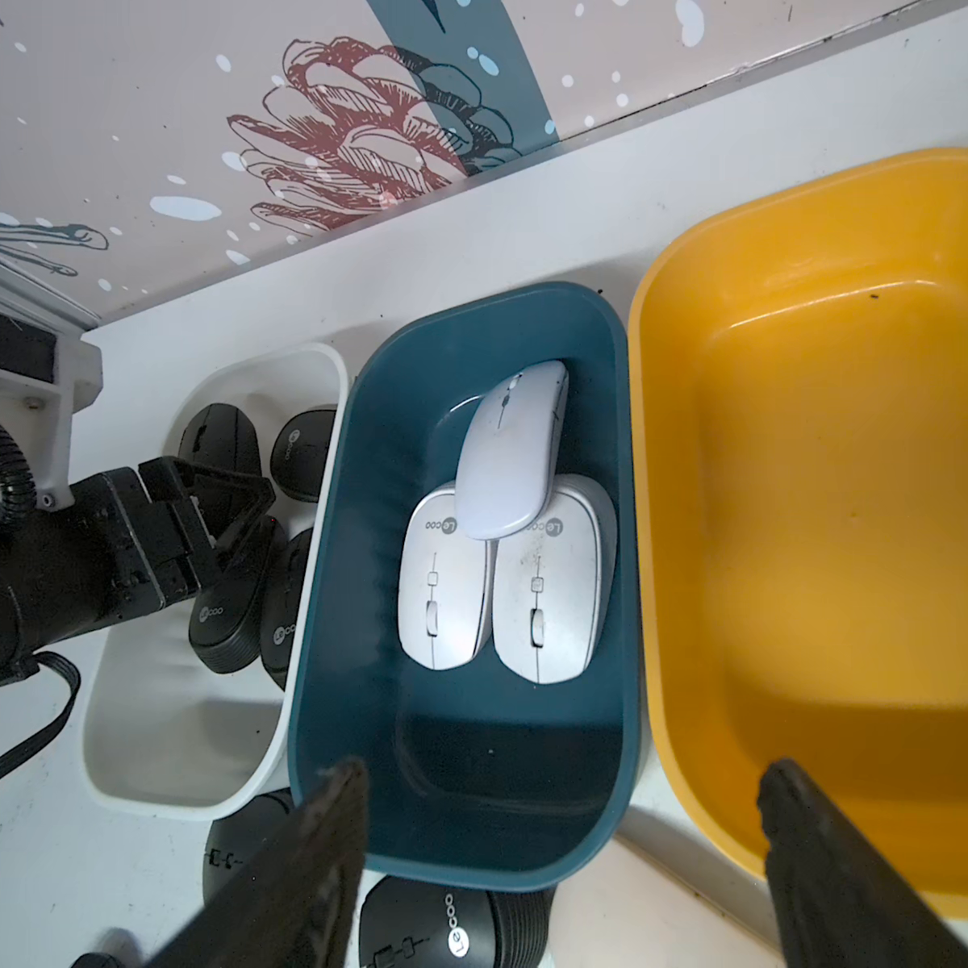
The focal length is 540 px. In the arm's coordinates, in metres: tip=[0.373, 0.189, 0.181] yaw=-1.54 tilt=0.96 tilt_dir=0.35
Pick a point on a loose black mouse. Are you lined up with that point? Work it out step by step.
Loose black mouse: pixel (456, 926)
Going straight down, the gripper lands at: (699, 767)
Offset right in the image ≈ -0.111 m
Offset up in the image ≈ -0.058 m
Image right, in the arm's axes = (cos(yaw), sin(yaw)) = (cos(-1.54), sin(-1.54)) = (0.031, -1.000)
Image up, in the arm's axes = (-sin(yaw), cos(yaw)) = (1.000, 0.031)
Move = offset right * image right + offset up * image up = -0.111 * (0.031, -1.000) + (-0.058) * (1.000, 0.031) = (-0.061, 0.109) m
Target = tip + move = (0.373, 0.189) + (-0.061, 0.109) = (0.312, 0.298) m
Length of the move = sqrt((-0.061)^2 + 0.109^2) = 0.125 m
Lined up (within 0.02 m)? 0.125 >= 0.02, so no
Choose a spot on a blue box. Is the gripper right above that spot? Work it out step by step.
Blue box: pixel (362, 536)
Going straight down, the gripper lands at: (699, 767)
Offset right in the image ≈ -0.175 m
Offset up in the image ≈ 0.103 m
Image right, in the arm's axes = (cos(yaw), sin(yaw)) = (cos(-1.54), sin(-1.54)) = (0.031, -1.000)
Image up, in the arm's axes = (-sin(yaw), cos(yaw)) = (1.000, 0.031)
Move = offset right * image right + offset up * image up = -0.175 * (0.031, -1.000) + 0.103 * (1.000, 0.031) = (0.098, 0.178) m
Target = tip + move = (0.373, 0.189) + (0.098, 0.178) = (0.471, 0.367) m
Length of the move = sqrt(0.098^2 + 0.178^2) = 0.203 m
Lined up (within 0.02 m)? 0.203 >= 0.02, so no
